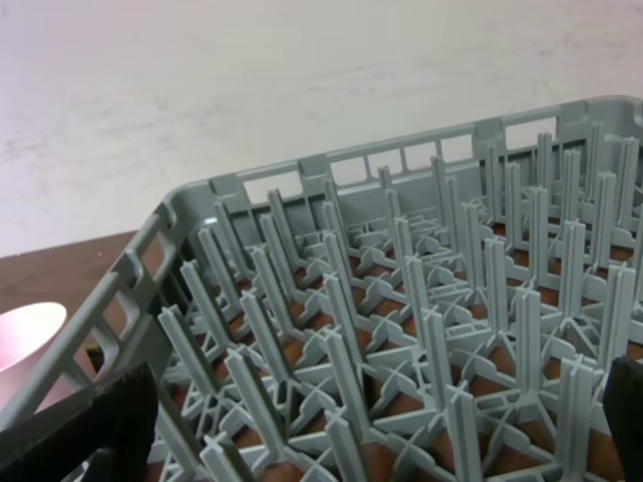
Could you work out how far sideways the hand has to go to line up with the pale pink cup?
Left by 10.9 inches.
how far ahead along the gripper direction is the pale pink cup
Around 7.0 inches.
